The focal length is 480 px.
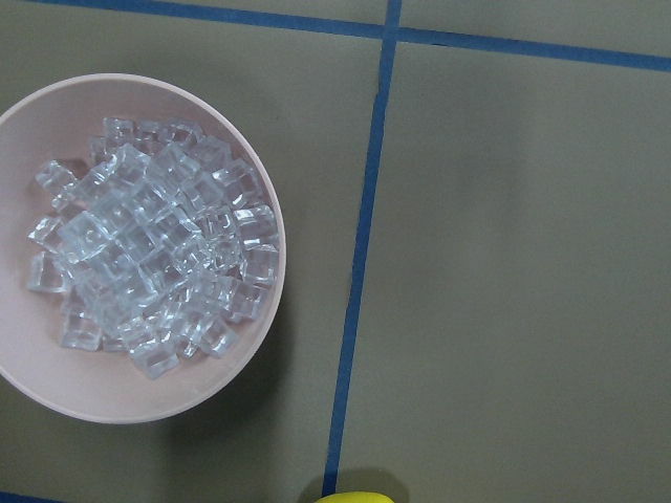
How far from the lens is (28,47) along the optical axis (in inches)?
14.69

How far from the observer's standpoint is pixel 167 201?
31.7cm

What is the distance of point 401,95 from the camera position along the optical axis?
1.181ft

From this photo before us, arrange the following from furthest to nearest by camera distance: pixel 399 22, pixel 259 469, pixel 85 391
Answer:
pixel 259 469, pixel 399 22, pixel 85 391

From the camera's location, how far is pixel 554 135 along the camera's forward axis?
1.168ft

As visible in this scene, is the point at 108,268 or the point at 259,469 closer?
the point at 108,268

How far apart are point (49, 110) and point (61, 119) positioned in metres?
0.012

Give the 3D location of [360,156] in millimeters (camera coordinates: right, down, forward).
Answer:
(18, -70, 364)

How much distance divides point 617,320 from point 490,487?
6.30 inches

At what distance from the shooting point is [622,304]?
0.360m

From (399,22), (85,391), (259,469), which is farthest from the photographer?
(259,469)

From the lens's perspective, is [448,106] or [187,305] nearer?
[187,305]

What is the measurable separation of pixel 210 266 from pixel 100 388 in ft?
0.352

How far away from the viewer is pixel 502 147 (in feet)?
1.175

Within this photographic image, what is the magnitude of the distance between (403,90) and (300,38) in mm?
86

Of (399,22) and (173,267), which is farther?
(399,22)

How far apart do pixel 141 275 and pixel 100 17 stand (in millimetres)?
207

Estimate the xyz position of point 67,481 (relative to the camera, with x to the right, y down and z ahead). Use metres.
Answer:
(-0.217, 0.187, 0.390)

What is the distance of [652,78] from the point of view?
0.350m

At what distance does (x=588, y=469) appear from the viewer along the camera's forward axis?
0.369 metres

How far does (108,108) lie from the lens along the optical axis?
0.309 m

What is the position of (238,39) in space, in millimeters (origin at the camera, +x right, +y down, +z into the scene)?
(-74, -158, 364)

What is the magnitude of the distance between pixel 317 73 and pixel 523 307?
234 millimetres
